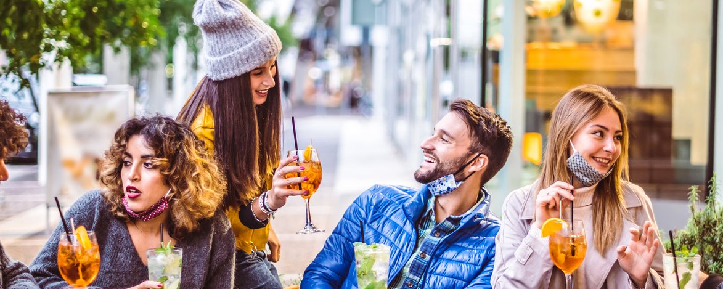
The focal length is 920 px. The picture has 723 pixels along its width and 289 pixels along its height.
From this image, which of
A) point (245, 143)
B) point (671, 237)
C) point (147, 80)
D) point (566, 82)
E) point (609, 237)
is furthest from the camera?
point (147, 80)

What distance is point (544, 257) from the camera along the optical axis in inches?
99.8

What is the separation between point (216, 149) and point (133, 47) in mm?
4133

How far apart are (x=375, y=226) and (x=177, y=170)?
0.78m

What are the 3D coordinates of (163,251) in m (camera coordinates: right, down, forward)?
(-0.49, 0.27, 2.32)

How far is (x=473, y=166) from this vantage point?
9.93 feet

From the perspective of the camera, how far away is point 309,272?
318cm

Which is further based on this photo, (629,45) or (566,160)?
(629,45)

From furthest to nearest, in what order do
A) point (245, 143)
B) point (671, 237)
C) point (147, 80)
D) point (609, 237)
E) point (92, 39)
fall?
point (147, 80) → point (92, 39) → point (245, 143) → point (609, 237) → point (671, 237)

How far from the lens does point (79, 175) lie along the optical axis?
717 cm

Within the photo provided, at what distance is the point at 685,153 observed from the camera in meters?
6.93

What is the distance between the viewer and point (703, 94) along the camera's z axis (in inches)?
261

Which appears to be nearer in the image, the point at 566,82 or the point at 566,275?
the point at 566,275

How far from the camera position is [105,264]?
269cm

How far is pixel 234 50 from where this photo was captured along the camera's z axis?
3203 mm

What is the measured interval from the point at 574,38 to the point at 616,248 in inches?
266

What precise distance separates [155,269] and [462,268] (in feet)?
3.42

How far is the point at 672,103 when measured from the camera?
7.12 meters

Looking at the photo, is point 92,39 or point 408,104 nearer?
point 92,39

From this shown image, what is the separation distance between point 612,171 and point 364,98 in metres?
38.1

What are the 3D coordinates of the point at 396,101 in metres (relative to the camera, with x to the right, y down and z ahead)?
(0.78, -0.96, 20.36)

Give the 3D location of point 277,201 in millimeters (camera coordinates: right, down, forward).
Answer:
(-264, 178, 2897)

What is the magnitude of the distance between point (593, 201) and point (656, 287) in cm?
35
